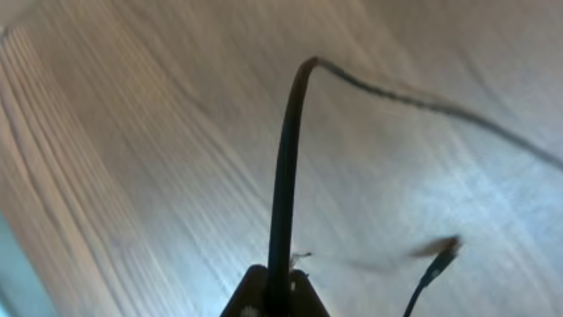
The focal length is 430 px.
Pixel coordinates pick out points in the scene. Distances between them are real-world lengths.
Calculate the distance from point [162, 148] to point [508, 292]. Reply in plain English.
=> approx 12.4 inches
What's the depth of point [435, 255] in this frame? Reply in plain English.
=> That's 13.7 inches.
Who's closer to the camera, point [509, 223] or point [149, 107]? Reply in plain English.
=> Closer: point [509, 223]
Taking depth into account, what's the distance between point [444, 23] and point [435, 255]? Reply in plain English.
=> They're about 7.2 inches apart.
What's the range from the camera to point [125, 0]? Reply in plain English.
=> 15.5 inches.
